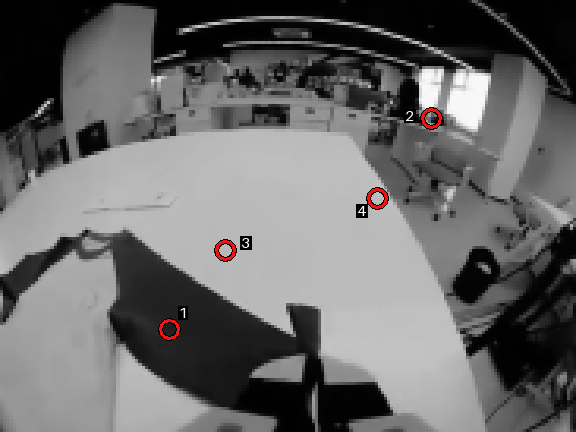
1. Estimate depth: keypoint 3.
308 mm
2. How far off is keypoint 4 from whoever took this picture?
449 mm
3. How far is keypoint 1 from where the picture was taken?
191 mm
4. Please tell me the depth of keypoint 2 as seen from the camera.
3075 mm
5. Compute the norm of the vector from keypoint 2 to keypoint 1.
4236 mm
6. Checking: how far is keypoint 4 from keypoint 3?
318 mm
